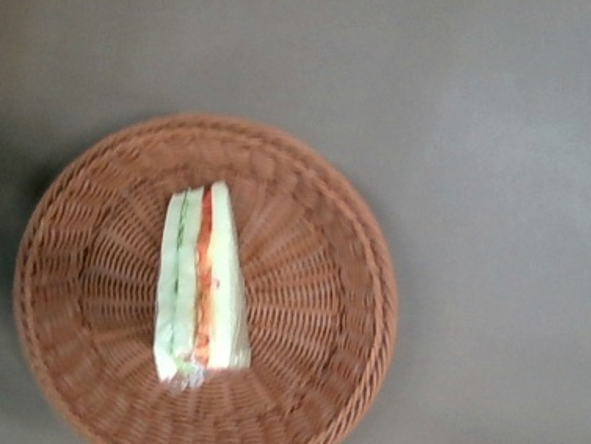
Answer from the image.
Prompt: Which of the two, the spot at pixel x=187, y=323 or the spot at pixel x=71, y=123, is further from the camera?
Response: the spot at pixel x=71, y=123

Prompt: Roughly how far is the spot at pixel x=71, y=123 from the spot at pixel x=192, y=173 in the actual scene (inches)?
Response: 4.2 inches

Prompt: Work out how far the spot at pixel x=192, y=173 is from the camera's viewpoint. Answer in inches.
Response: 18.8 inches

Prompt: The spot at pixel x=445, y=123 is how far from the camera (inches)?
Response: 19.1 inches

